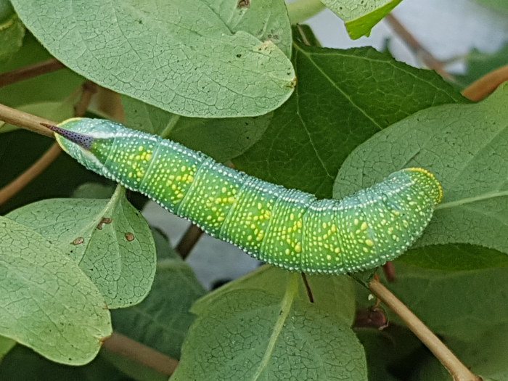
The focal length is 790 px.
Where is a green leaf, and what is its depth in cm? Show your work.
Pixel: (337, 115)
Opposite edges: (246, 171), (431, 71)
Apparent span = √((431 − 246)² + (171 − 71)²) = 210 px
Physical span ≈ 2.4 cm
Depth = focal length × physical span ÷ apparent span = 790 × 2.4 ÷ 210 = 9.0 cm
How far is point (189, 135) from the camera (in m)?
0.090
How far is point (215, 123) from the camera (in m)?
0.088
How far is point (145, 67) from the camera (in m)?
0.077
